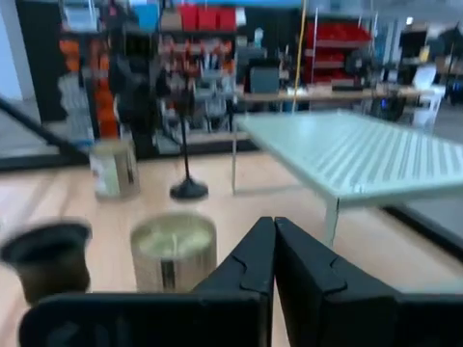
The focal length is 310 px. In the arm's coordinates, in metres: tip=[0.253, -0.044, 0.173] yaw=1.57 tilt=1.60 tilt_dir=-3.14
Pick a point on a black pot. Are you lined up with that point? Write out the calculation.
Black pot: pixel (42, 253)
Going straight down, the gripper lands: below the picture
Error right in the picture ≈ -0.089 m
Error up in the picture ≈ 0.009 m
Picture right, in the arm's axes = (cos(yaw), sin(yaw)) = (cos(1.57), sin(1.57)) = (0.001, 1.000)
Picture up, in the arm's axes = (-sin(yaw), cos(yaw)) = (-1.000, 0.001)
Move = error right · picture right + error up · picture up = -0.089 · (0.001, 1.000) + 0.009 · (-1.000, 0.001) = (-0.009, -0.089) m
Target = tip + move = (0.253, -0.044) + (-0.009, -0.089) = (0.244, -0.133) m
Length of the move = √((-0.009)² + (-0.089)²) = 0.089 m
Lined up (within 0.02 m)? 0.089 ≥ 0.02, so no
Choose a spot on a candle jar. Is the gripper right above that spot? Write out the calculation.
Candle jar: pixel (174, 239)
Going straight down, the gripper lands: below the picture
Error right in the picture ≈ -0.075 m
Error up in the picture ≈ 0.161 m
Picture right, in the arm's axes = (cos(yaw), sin(yaw)) = (cos(1.57), sin(1.57)) = (0.001, 1.000)
Picture up, in the arm's axes = (-sin(yaw), cos(yaw)) = (-1.000, 0.001)
Move = error right · picture right + error up · picture up = -0.075 · (0.001, 1.000) + 0.161 · (-1.000, 0.001) = (-0.161, -0.075) m
Target = tip + move = (0.253, -0.044) + (-0.161, -0.075) = (0.092, -0.119) m
Length of the move = √((-0.161)² + (-0.075)²) = 0.178 m
Lined up (within 0.02 m)? 0.178 ≥ 0.02, so no
